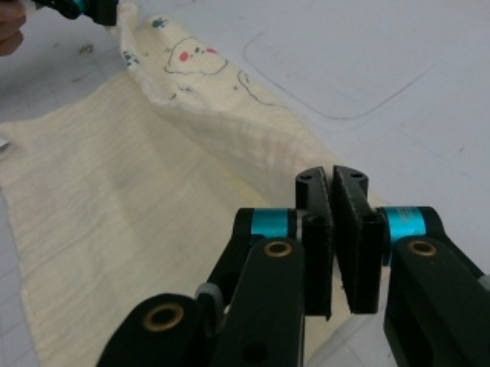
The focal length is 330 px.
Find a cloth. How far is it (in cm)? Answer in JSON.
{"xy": [127, 176], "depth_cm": 22.8}
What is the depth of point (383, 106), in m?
0.219
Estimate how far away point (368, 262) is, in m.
0.079
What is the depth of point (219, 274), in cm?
7.2
